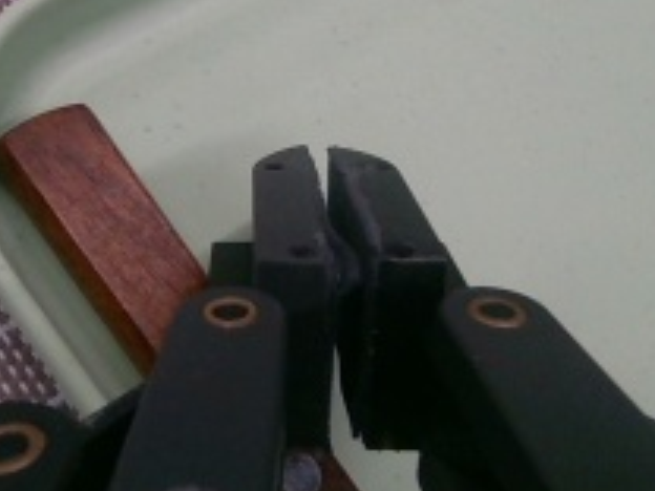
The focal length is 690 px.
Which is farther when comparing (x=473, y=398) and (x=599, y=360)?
(x=599, y=360)

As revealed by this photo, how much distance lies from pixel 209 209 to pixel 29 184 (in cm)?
3.0

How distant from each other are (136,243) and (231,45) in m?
0.047

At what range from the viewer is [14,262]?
0.093 m

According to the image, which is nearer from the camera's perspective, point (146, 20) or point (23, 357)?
point (23, 357)

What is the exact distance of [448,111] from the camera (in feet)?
0.456

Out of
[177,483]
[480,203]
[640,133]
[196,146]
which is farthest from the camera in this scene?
[640,133]

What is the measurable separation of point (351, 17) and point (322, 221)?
0.222ft

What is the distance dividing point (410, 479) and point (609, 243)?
6.7 centimetres

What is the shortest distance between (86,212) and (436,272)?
0.049 meters

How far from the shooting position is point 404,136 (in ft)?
0.435

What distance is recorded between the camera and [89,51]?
0.110m

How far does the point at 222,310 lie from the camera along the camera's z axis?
7.3 cm

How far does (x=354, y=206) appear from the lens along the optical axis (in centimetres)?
8.8

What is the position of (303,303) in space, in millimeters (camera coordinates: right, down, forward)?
(-3, 6, 77)

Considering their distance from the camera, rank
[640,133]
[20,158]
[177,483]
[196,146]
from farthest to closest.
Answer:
[640,133], [196,146], [20,158], [177,483]

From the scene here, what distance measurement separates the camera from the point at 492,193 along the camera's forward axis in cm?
13.7

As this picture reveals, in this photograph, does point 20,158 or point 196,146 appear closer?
point 20,158

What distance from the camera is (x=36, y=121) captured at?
0.095 meters

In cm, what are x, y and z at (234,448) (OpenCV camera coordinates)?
(-0.8, 1.6, 5.5)

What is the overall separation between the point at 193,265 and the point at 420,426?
3.8 centimetres

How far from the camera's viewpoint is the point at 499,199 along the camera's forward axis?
0.137m

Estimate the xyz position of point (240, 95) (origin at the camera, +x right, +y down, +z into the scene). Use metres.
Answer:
(-0.016, -0.027, 0.121)
